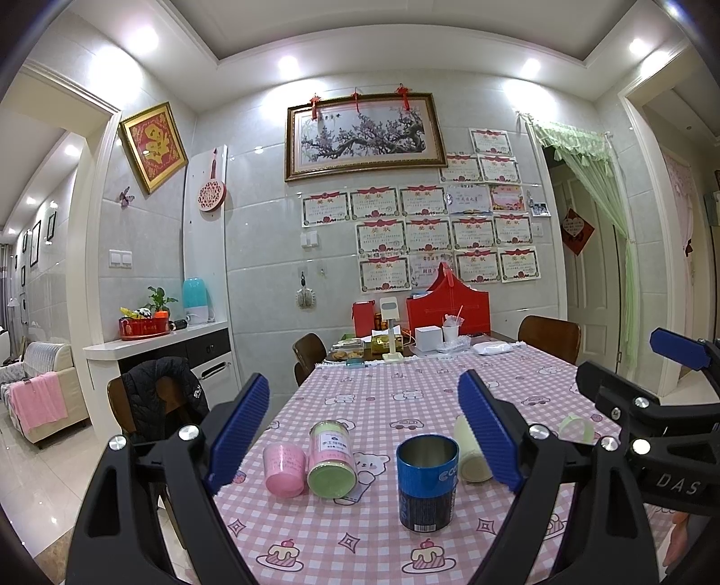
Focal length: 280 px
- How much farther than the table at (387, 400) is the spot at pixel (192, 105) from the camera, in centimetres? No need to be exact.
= 83
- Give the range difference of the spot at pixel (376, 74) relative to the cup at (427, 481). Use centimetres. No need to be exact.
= 125
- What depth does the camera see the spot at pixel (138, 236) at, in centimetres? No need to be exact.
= 117
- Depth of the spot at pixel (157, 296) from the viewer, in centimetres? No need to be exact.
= 120
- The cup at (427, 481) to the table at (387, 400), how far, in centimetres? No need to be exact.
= 44
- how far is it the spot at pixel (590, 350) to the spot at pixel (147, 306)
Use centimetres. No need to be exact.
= 341
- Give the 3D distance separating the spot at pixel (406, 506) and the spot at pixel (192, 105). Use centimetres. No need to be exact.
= 259
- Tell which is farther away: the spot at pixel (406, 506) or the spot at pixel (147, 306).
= spot at pixel (147, 306)
